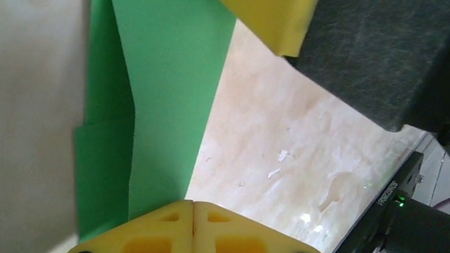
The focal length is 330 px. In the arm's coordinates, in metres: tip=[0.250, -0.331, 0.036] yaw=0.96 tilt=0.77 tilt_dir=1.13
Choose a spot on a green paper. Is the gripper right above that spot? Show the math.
Green paper: pixel (174, 26)
Where the gripper would land: (149, 187)
Offset right in the image ≈ 0.009 m
Offset up in the image ≈ 0.052 m
Image right, in the arm's axes = (cos(yaw), sin(yaw)) = (cos(0.96), sin(0.96)) = (0.574, 0.819)
Image up, in the arm's axes = (-sin(yaw), cos(yaw)) = (-0.819, 0.574)
Move = offset right · image right + offset up · image up = 0.009 · (0.574, 0.819) + 0.052 · (-0.819, 0.574) = (-0.037, 0.037) m
Goal = tip + move = (0.250, -0.331) + (-0.037, 0.037) = (0.213, -0.294) m
Length of the move = √((-0.037)² + 0.037²) = 0.052 m
Lined up (within 0.02 m)? 0.052 ≥ 0.02, so no
